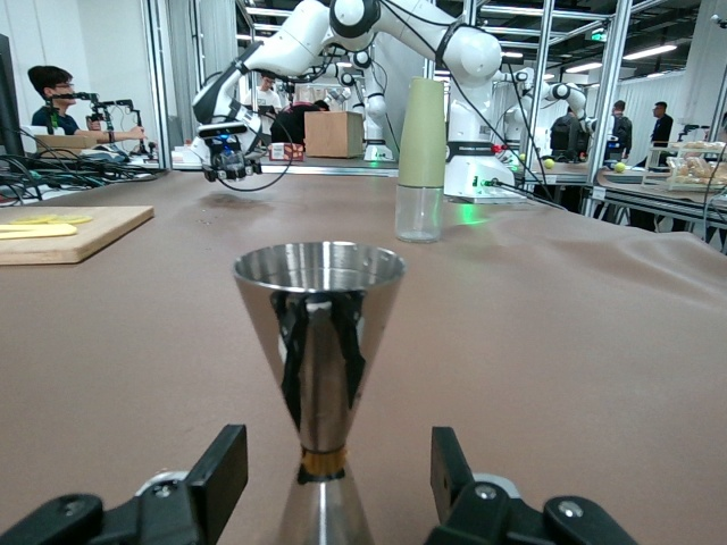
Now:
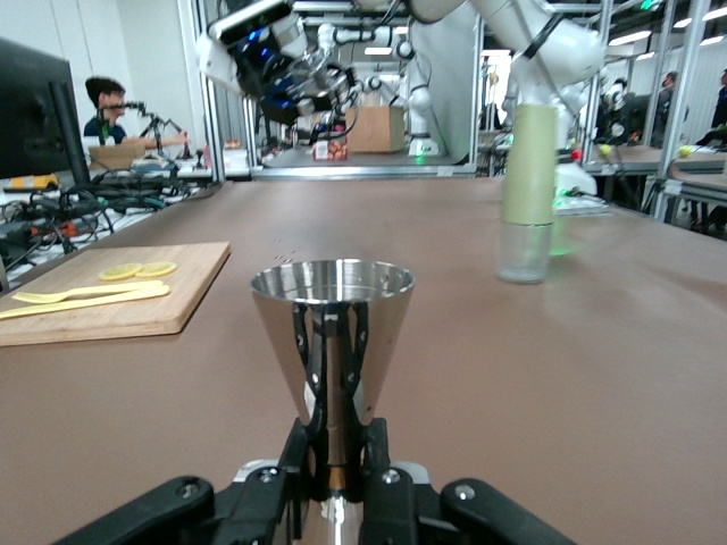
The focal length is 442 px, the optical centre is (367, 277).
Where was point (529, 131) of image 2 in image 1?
[419, 100]
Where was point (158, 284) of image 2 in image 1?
[66, 226]
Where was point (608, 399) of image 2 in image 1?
[446, 307]
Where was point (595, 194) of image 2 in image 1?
[514, 187]
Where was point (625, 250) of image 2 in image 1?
[523, 225]
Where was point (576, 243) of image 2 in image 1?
[482, 220]
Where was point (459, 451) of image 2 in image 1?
hidden
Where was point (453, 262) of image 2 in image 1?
[362, 228]
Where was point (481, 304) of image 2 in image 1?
hidden
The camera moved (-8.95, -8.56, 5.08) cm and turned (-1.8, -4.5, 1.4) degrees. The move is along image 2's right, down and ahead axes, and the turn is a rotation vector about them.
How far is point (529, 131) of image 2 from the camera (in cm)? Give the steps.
In image 1: (419, 100)
Lens distortion: small
Corrected for the turn = (419, 100) rotated by (1.8, 4.5, -1.4) degrees = (451, 80)
Disparity in x = 451 - 529 = -78 px
Pixels from centre = 451 - 367 = 84 px
Depth = (focal length * move right - pixels from centre * move ahead) / disparity = (442 * (-8.95) - 84 * 5.08) / (-78) = (-3955.9 - 426.72) / (-78) = -4382.62 / (-78) = 56.2 cm
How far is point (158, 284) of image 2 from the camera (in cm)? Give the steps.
In image 1: (66, 226)
Lens distortion: small
Corrected for the turn = (66, 226) rotated by (1.8, 4.5, -1.4) degrees = (112, 221)
Disparity in y = 221 - 284 = -63 px
Pixels from centre = 221 - 277 = -56 px
Depth = (focal length * move down - pixels from centre * move ahead) / disparity = (442 * (-8.56) - (-56) * 5.08) / (-63) = (-3783.52 - (-284.48)) / (-63) = -3499.04 / (-63) = 55.5 cm
